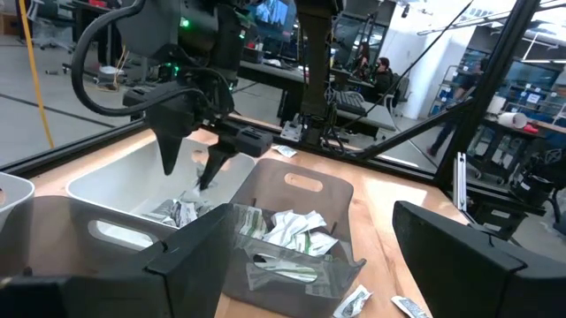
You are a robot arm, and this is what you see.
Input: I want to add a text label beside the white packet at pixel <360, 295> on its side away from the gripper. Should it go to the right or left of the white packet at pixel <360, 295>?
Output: right
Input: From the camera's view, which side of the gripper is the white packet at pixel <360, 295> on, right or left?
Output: right
